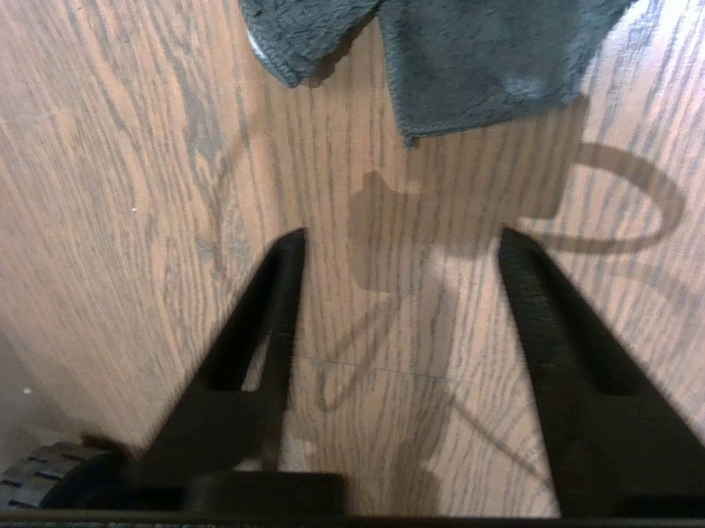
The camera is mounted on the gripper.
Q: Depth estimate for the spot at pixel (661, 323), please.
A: 22.0 centimetres
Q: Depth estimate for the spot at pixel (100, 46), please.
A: 20.6 centimetres
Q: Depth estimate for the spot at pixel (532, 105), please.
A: 16.6 centimetres
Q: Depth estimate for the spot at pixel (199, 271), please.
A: 27.2 centimetres
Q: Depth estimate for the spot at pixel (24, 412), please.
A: 43.9 centimetres
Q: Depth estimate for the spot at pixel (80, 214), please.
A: 26.8 centimetres
